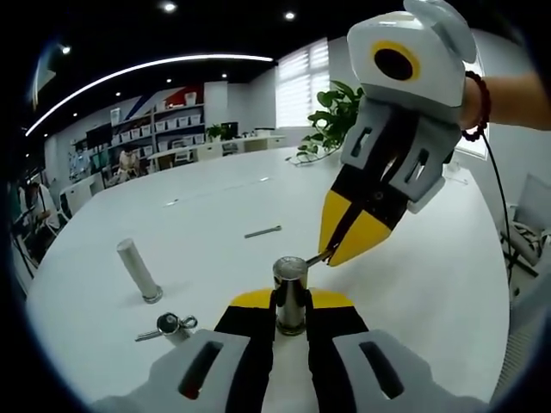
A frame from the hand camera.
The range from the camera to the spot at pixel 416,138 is 3.5 in.
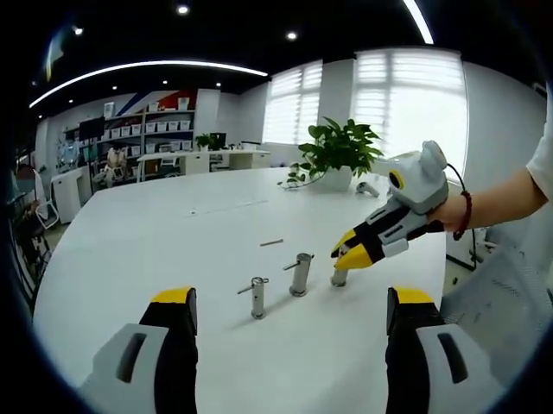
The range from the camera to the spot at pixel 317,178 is 34.1 in.
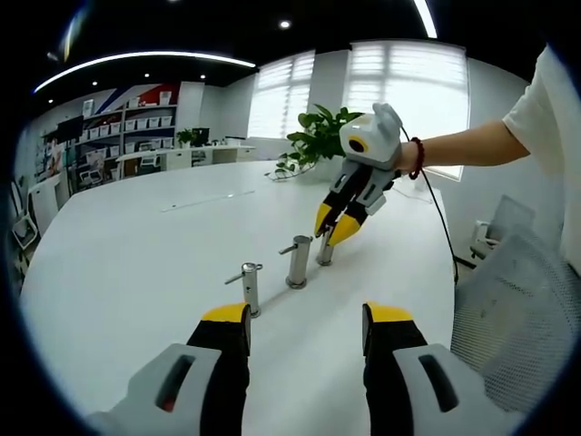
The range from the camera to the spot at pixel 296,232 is 14.5 in.
